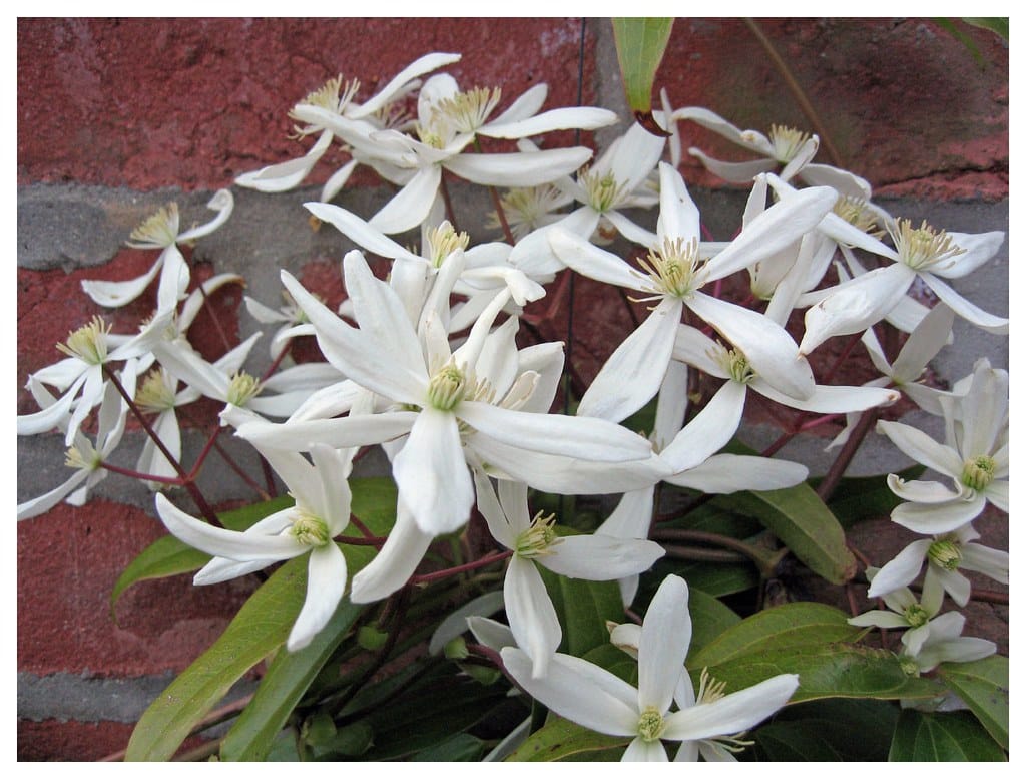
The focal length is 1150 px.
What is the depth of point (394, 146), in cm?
30.8
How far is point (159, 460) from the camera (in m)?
0.340
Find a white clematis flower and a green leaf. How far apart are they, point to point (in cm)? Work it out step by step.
White clematis flower: pixel (651, 691), depth ~ 25.2 cm
Green leaf: pixel (826, 673), depth ~ 26.1 cm
Difference across the image ~ 4.1 cm
Depth difference = 26.1 - 25.2 = 0.9 cm
Total distance = sqrt(difference across the image**2 + depth difference**2) = sqrt(4.1**2 + 0.9**2) = 4.2 cm
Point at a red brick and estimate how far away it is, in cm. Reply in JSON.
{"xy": [239, 88], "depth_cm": 36.6}
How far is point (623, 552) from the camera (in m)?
0.258
